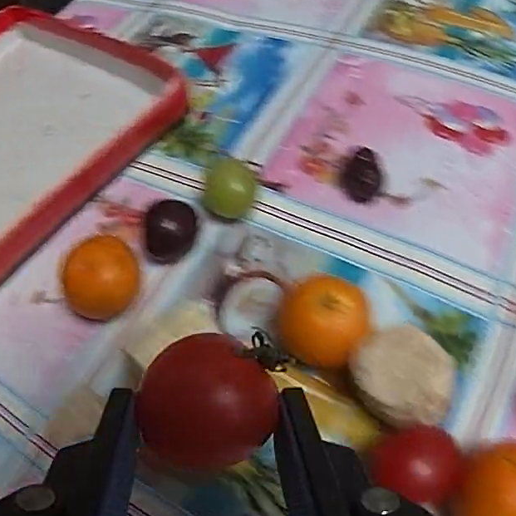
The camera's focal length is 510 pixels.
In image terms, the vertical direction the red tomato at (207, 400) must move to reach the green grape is up.
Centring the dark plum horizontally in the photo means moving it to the right.
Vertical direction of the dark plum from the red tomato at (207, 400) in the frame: up
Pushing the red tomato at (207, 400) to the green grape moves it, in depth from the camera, farther
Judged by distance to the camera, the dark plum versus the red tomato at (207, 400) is farther.
